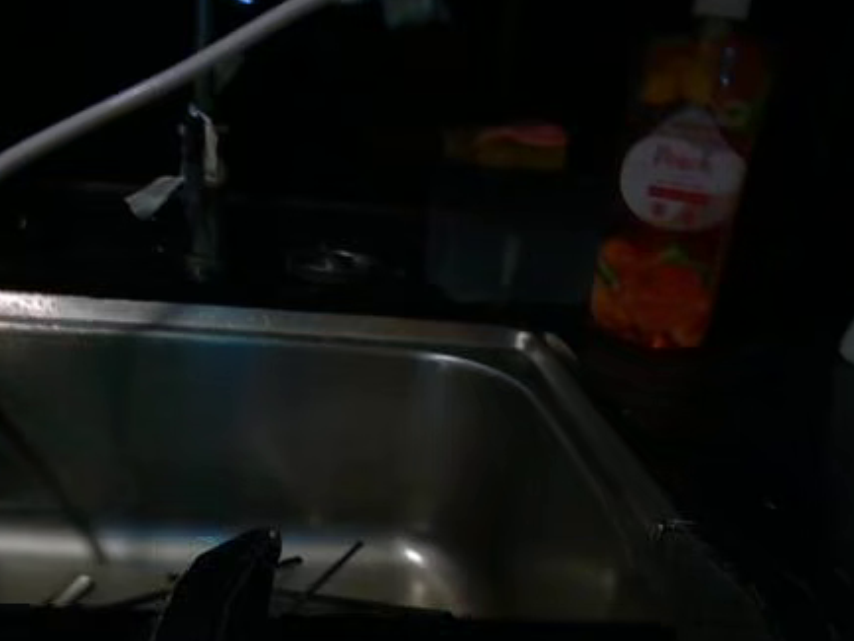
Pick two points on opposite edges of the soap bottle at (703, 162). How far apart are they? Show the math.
True size ≈ 7.9 cm
Endpoints: (628, 144), (745, 173)
Apparent size = √((745 − 628)² + (173 − 144)²) = 121 px
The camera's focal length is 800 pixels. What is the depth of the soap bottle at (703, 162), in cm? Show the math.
Distance from the camera = focal length × true size / apparent size = 800 × 7.9 / 121 = 52.2 cm
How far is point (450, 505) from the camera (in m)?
0.663
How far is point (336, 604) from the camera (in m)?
0.642
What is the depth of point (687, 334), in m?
0.579
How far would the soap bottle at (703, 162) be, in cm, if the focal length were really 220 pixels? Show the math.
Distance from the camera = focal length × true size / apparent size = 220 × 7.9 / 121 = 14.4 cm
